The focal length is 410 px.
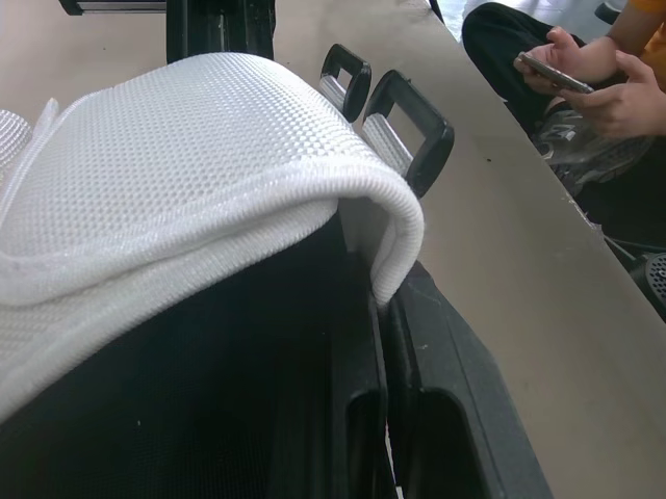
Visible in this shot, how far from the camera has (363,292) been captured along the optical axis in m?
0.068

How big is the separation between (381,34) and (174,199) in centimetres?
31.6

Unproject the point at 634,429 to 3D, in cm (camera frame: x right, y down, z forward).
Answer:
(9.0, 5.5, 12.1)

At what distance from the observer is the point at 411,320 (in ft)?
0.213

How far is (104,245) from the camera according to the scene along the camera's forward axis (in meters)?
0.056

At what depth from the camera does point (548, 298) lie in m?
0.154

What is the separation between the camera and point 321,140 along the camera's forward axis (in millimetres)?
63

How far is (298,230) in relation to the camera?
6.1cm

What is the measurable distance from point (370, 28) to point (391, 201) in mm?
317

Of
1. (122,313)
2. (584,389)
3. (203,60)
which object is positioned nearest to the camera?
(122,313)

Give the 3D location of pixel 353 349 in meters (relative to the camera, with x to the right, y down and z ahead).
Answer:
(0.003, 0.015, 0.060)

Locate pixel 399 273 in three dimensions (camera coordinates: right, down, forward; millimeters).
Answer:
(11, 4, 69)

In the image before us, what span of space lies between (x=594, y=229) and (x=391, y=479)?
0.170 meters

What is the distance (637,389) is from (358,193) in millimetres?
129

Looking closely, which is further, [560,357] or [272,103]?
[560,357]

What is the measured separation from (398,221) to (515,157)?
0.594ft

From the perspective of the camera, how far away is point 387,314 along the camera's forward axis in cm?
6.7

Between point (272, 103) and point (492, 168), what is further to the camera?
point (492, 168)

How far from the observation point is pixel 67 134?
79 mm

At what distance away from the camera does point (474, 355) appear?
63 millimetres

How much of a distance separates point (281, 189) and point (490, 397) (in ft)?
0.136

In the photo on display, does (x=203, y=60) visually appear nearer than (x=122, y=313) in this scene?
No

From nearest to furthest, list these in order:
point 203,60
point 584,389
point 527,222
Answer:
point 203,60 → point 584,389 → point 527,222
